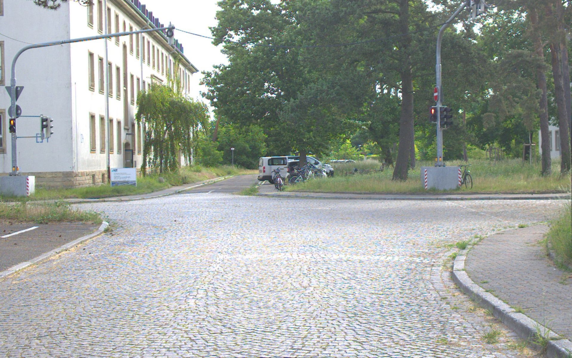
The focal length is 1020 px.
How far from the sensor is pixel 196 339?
8.78 meters

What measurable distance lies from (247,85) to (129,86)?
10138 mm

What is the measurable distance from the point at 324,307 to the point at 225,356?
2793mm

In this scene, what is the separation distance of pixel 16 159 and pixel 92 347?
4539cm

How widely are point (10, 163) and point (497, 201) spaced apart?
28.2m

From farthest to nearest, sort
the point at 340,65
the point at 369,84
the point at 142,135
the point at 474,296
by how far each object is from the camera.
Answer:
the point at 142,135 → the point at 340,65 → the point at 369,84 → the point at 474,296

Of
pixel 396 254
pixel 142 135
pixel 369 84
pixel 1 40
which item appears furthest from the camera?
pixel 142 135

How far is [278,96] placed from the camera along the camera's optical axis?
196ft

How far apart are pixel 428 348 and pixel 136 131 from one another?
62026 mm

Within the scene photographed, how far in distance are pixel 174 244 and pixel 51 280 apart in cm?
472

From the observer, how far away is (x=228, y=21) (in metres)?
60.3

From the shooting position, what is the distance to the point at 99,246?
64.0 feet

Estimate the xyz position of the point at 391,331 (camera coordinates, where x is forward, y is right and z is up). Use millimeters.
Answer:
(9153, 968, -1393)

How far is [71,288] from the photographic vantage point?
12.7 m

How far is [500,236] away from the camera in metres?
19.3

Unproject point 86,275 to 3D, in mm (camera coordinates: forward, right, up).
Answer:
(14158, -2744, -1383)

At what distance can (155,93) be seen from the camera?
71000 millimetres

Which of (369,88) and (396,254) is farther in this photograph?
(369,88)

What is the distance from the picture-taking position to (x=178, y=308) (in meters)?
10.7

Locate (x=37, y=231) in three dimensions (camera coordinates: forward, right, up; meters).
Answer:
(22.04, -5.32, -1.19)

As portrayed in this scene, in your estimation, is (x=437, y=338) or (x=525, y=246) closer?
(x=437, y=338)

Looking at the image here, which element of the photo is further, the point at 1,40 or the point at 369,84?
the point at 1,40

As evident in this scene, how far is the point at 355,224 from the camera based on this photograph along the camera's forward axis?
23.3m
